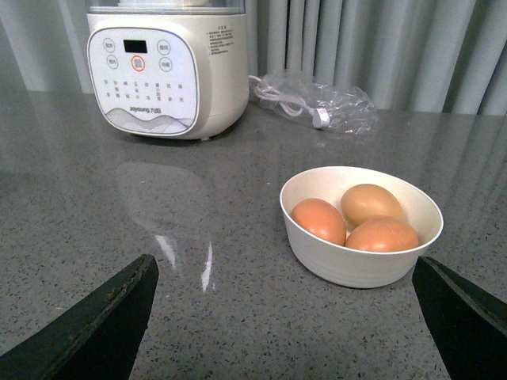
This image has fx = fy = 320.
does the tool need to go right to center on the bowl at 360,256 Yes
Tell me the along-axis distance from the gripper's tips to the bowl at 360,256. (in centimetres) 7.4 cm
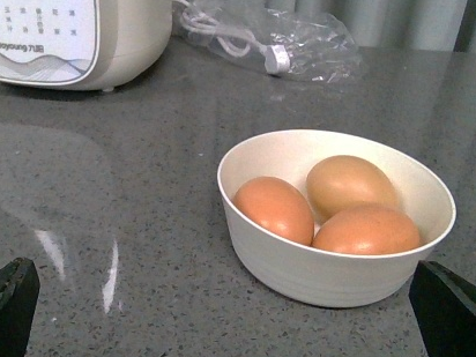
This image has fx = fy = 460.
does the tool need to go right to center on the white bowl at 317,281 Yes
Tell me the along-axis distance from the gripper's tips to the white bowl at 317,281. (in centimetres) 8.0 cm
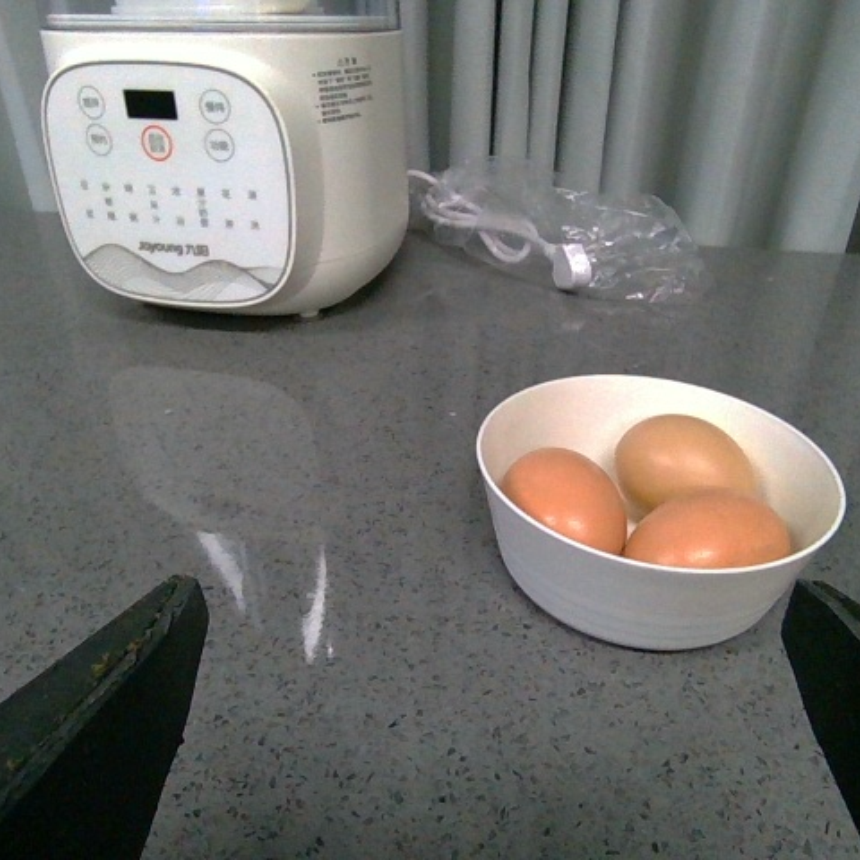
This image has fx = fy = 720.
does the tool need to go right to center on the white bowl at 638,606 Yes
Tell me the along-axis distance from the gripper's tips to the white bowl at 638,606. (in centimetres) 8.0 cm
